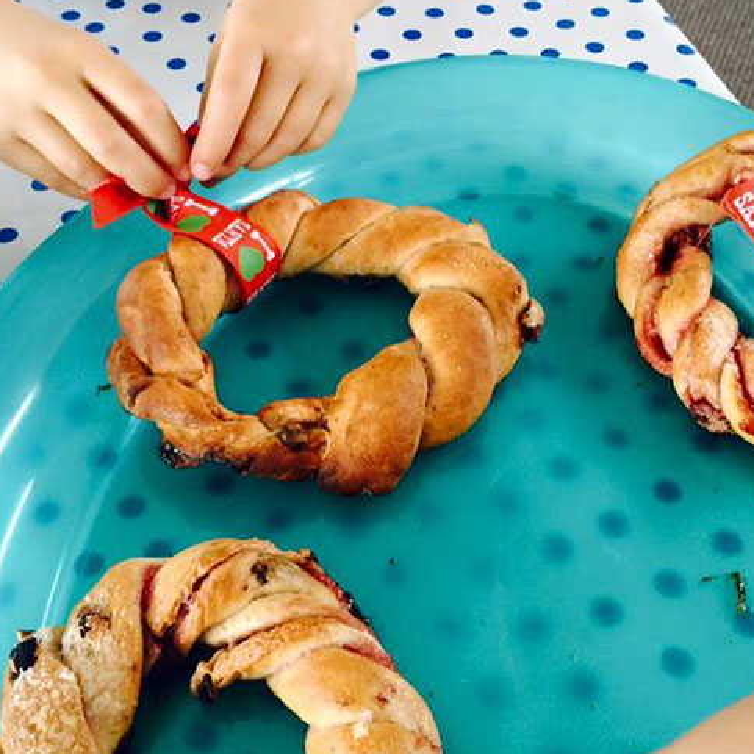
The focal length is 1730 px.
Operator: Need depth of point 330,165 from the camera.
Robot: 75.3 centimeters, roughly.
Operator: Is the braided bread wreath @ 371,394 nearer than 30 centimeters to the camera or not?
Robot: No.
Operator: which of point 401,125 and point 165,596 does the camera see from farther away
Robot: It would be point 401,125.
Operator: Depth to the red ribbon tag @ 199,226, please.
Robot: The camera is 68.5 centimeters from the red ribbon tag @ 199,226.
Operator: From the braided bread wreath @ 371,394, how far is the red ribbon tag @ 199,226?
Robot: Looks like 10.2 centimeters.
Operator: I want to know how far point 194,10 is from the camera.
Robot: It's roughly 84.1 centimeters from the lens.
